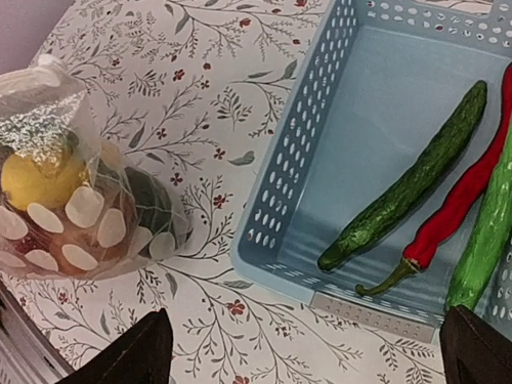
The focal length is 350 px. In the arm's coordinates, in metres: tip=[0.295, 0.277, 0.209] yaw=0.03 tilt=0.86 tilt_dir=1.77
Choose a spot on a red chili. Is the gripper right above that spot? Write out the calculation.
Red chili: pixel (471, 184)
Where the gripper would land: (343, 310)
Offset right in the image: about 0.108 m
Offset up in the image: about 0.089 m
Image right, in the arm's axes = (cos(yaw), sin(yaw)) = (cos(0.03), sin(0.03)) = (1.000, 0.030)
Image up, in the arm's axes = (-sin(yaw), cos(yaw)) = (-0.030, 1.000)
Move = offset right * image right + offset up * image up = 0.108 * (1.000, 0.030) + 0.089 * (-0.030, 1.000) = (0.105, 0.092) m
Target = tip + move = (0.295, 0.277) + (0.105, 0.092) = (0.400, 0.369) m
Distance to move = sqrt(0.105^2 + 0.092^2) = 0.140 m
Lined up (within 0.02 m)? 0.140 >= 0.02, so no
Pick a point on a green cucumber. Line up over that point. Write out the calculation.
Green cucumber: pixel (449, 143)
Where the gripper would land: (343, 310)
Offset right in the image: about 0.091 m
Offset up in the image: about 0.122 m
Image right, in the arm's axes = (cos(yaw), sin(yaw)) = (cos(0.03), sin(0.03)) = (1.000, 0.030)
Image up, in the arm's axes = (-sin(yaw), cos(yaw)) = (-0.030, 1.000)
Move = offset right * image right + offset up * image up = 0.091 * (1.000, 0.030) + 0.122 * (-0.030, 1.000) = (0.087, 0.125) m
Target = tip + move = (0.295, 0.277) + (0.087, 0.125) = (0.382, 0.402) m
Distance to move = sqrt(0.087^2 + 0.125^2) = 0.152 m
Lined up before moving (within 0.02 m)? 0.152 >= 0.02, so no
